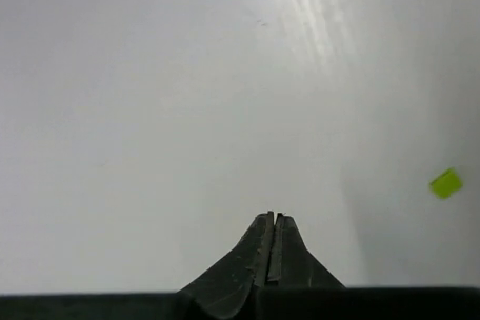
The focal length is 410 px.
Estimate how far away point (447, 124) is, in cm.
22.9
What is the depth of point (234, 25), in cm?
24.0
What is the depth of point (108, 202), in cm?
29.1
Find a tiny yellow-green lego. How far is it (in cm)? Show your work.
Location: (448, 183)
Edges: (434, 193), (458, 175)
Span in pixels = √((458 - 434)² + (193 - 175)²) = 30 px
True span ≈ 1.7 cm
Distance from the camera = focal length × true span / span in pixels = 410 × 1.7 / 30 = 23.2 cm
